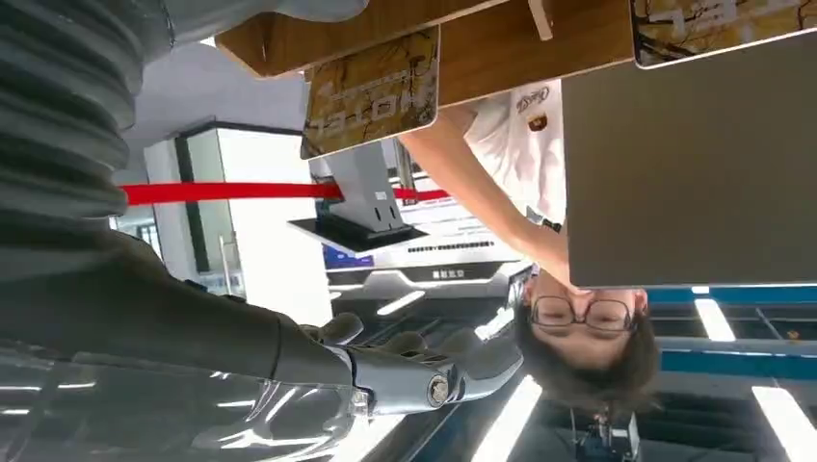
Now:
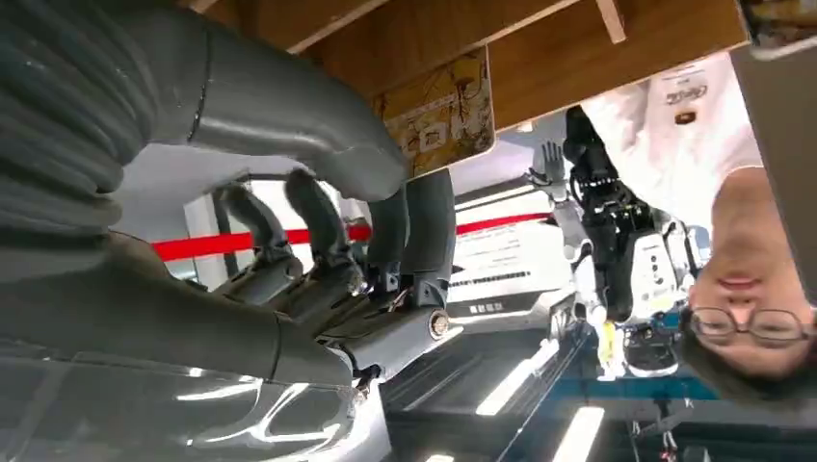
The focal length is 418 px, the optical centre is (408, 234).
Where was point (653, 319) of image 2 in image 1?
hidden
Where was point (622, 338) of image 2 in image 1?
hidden
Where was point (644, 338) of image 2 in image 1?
hidden
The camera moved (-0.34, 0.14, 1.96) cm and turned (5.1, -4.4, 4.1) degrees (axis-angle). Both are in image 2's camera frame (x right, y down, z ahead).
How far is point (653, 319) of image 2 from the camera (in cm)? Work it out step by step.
Match in image 1: hidden, so can't triangulate
Depth by eye ~ 191.2 cm
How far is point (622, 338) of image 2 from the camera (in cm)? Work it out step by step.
Match in image 1: hidden, so can't triangulate
Depth by eye ~ 191.3 cm
